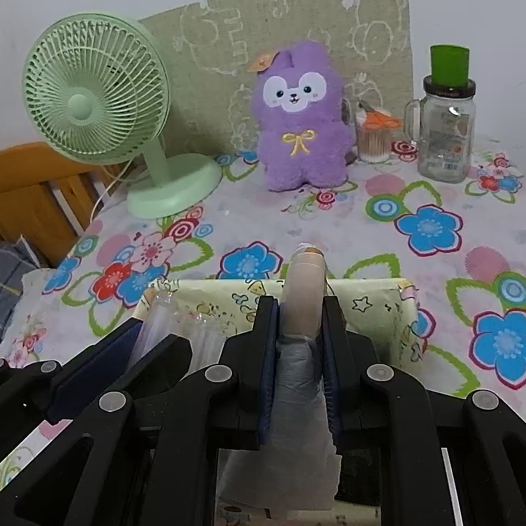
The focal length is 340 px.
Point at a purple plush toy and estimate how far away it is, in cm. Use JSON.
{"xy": [306, 140], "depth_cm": 45.2}
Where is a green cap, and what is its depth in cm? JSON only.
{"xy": [448, 60], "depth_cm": 35.5}
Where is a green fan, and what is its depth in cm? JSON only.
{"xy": [94, 80], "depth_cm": 31.9}
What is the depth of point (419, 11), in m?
0.429
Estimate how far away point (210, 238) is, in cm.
43.7
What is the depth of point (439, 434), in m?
0.064
